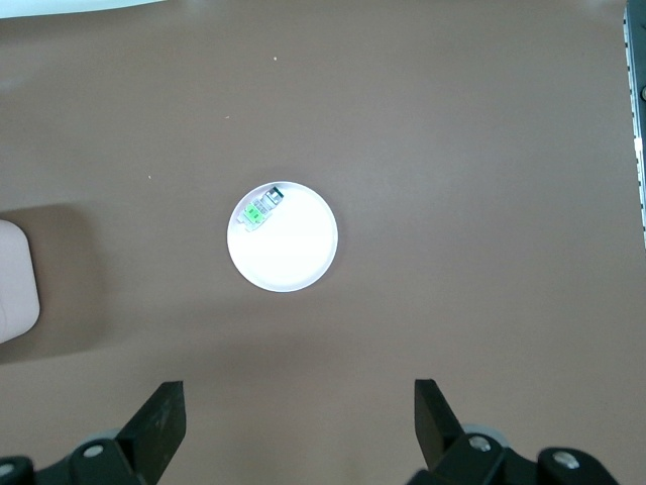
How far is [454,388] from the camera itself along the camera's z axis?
27.02 inches

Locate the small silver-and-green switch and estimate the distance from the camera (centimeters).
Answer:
[260, 209], 64.3 centimeters

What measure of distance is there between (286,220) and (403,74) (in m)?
0.323

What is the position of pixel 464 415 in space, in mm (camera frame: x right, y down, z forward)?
(247, 304, 688)

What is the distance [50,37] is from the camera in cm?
66.0

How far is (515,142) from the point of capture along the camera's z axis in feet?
2.220

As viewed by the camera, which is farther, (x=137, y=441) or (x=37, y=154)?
(x=37, y=154)

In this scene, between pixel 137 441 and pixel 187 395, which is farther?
pixel 187 395

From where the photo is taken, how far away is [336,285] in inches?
26.70

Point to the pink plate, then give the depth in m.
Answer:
[299,258], 0.668 m

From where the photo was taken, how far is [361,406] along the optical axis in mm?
684

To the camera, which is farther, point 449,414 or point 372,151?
point 372,151

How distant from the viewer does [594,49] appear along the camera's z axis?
0.675m

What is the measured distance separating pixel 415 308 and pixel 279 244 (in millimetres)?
262

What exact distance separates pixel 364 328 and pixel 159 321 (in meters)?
0.356

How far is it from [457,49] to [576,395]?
64.7cm

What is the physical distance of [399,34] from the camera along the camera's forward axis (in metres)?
0.669

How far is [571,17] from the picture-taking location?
67.3 cm

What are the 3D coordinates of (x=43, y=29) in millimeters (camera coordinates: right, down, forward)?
(-479, -364, 659)
